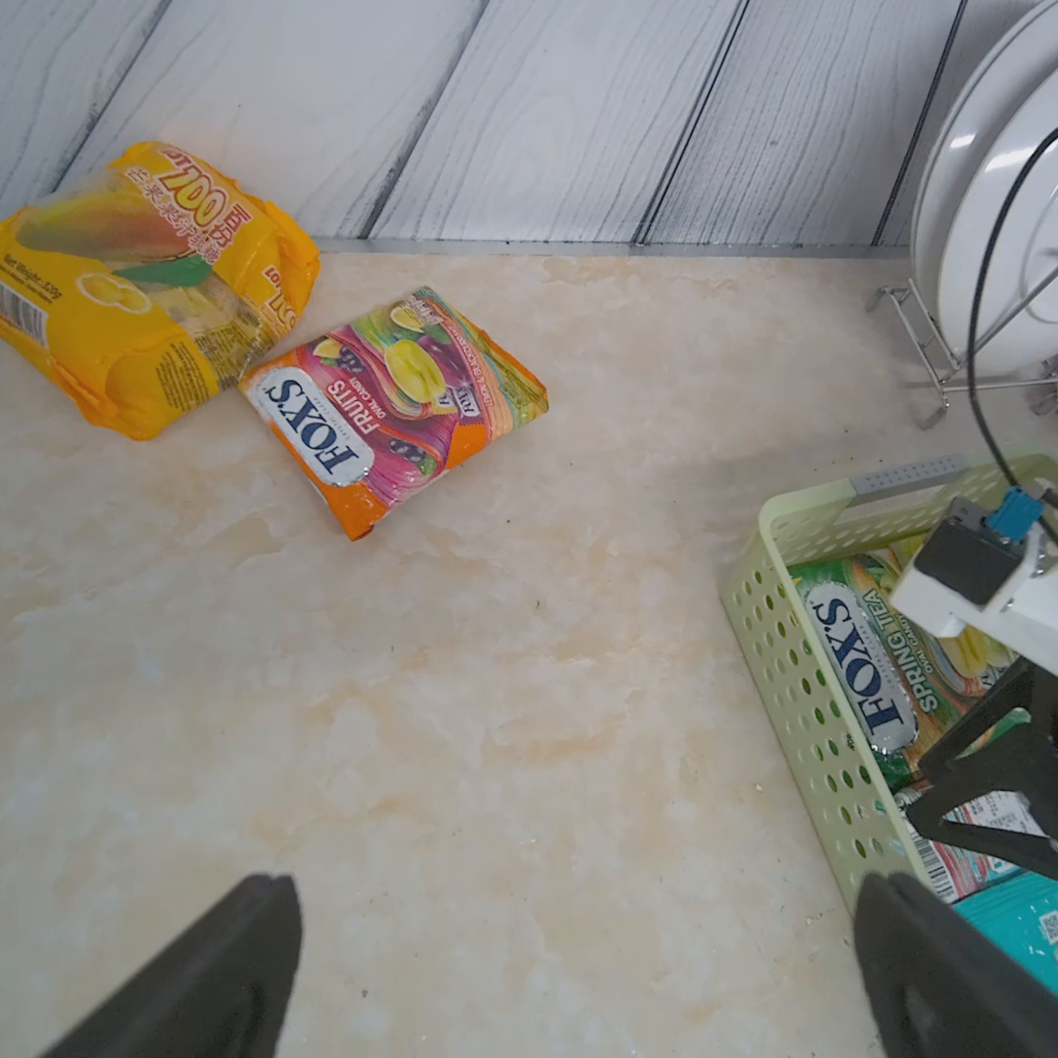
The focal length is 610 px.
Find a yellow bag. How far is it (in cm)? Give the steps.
Position in the image: (142, 279)
Endpoints: (46, 376), (224, 176)
Span in pixels = √((224 - 46)² + (376 - 176)²) = 268 px
Real span ≈ 15.7 cm
Distance from the camera = focal length × real span / span in pixels = 610 × 15.7 / 268 = 35.7 cm
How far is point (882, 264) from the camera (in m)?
0.552
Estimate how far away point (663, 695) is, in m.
0.353
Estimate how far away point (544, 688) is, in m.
0.344
